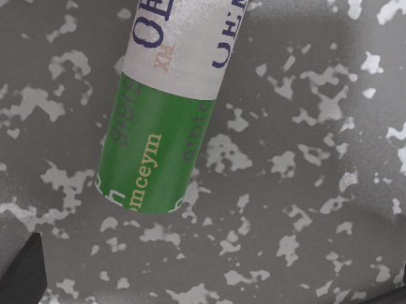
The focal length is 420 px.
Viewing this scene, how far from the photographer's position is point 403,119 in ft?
0.347

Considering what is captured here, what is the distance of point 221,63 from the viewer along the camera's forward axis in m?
0.083

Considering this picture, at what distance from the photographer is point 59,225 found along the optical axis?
0.113 m

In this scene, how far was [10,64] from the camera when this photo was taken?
99mm

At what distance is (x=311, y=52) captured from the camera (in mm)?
100

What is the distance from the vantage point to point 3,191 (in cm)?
11.0

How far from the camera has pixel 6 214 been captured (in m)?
0.112

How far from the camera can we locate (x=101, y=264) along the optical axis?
0.118 meters

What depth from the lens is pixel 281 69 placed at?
101 millimetres
